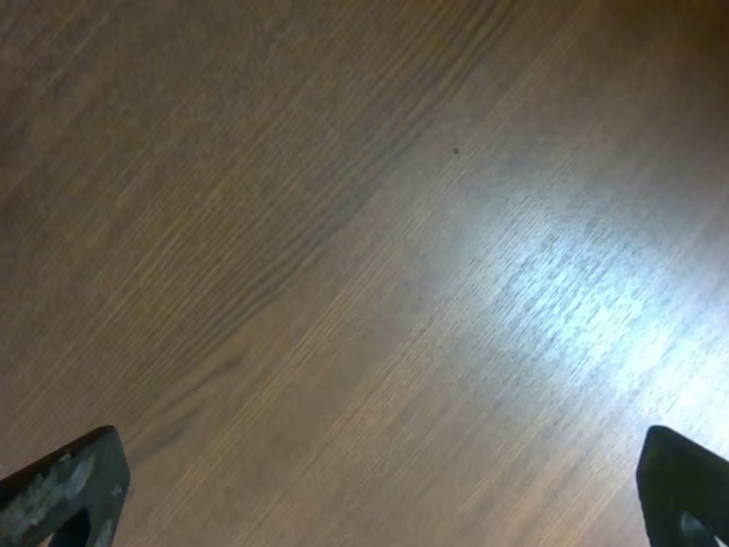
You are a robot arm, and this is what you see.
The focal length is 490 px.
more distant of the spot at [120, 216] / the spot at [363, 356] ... the spot at [363, 356]
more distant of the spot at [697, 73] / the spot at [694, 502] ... the spot at [697, 73]
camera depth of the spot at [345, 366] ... 29 cm
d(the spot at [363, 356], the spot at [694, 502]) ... 22 cm
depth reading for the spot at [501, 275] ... 30 cm
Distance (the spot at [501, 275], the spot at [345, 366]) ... 11 cm
